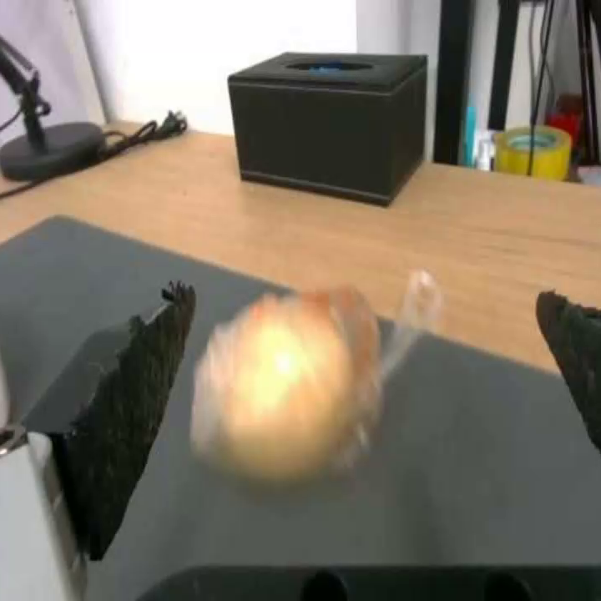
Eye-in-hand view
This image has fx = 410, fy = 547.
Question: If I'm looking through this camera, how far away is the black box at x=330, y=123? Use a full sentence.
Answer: The estimated depth of the black box at x=330, y=123 from the camera is 41.9 cm.

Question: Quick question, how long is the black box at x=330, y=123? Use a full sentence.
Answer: From one end to the other, the black box at x=330, y=123 is roughly 22.0 cm.

